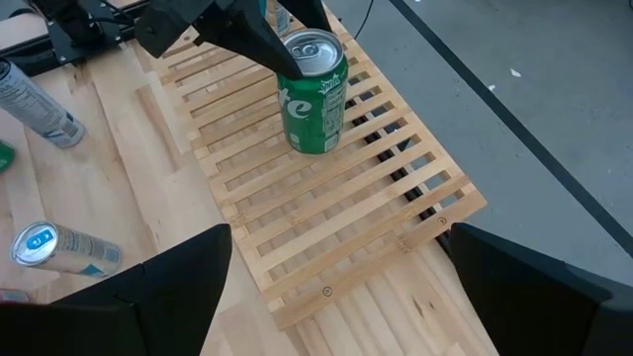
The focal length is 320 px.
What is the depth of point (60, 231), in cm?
37.7
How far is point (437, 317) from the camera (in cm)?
45.5
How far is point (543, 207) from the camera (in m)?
1.372
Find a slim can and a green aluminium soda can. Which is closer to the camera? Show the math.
Slim can: pixel (51, 247), depth ≈ 36.3 cm
Green aluminium soda can: pixel (311, 95), depth ≈ 26.9 cm
Comparison: 26.9 < 36.3
Closer: green aluminium soda can
